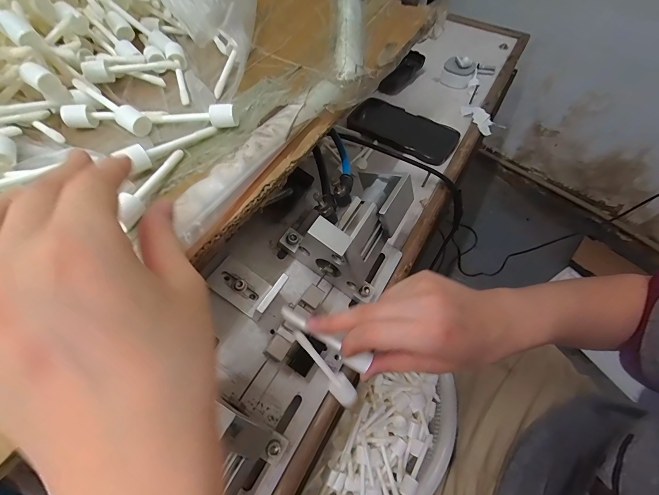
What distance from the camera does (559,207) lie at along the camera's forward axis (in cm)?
126.7

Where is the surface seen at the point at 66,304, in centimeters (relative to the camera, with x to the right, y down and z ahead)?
(-7.5, 1.6, 8.6)

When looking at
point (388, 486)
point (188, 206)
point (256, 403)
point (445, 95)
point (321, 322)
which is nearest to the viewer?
point (188, 206)

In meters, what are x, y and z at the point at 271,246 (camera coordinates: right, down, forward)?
(-0.060, -0.001, 0.311)

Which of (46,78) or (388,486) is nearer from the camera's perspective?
(46,78)

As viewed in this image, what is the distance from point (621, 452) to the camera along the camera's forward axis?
21.2 cm

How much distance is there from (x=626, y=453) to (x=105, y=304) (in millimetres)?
322

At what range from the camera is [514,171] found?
1.363 m

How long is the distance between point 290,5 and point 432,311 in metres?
0.394

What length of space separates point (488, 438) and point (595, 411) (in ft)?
0.393

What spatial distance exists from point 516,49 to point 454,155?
329 mm

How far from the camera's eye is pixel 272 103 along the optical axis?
281mm

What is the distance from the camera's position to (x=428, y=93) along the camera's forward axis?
549 millimetres

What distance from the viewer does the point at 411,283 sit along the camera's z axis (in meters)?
0.231

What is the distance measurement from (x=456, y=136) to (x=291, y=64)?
0.287m

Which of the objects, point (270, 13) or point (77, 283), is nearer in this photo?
point (77, 283)

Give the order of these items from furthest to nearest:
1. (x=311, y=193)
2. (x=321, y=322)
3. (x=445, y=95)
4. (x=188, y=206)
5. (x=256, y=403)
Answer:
(x=445, y=95), (x=311, y=193), (x=256, y=403), (x=321, y=322), (x=188, y=206)

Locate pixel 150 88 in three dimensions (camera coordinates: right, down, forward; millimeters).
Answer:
(-175, -156, 297)

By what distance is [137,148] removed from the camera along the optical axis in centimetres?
22.5

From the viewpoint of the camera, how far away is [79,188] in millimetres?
111

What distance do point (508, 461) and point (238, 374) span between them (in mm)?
311

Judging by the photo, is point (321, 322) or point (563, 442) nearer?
point (321, 322)

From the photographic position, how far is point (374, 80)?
0.287 meters
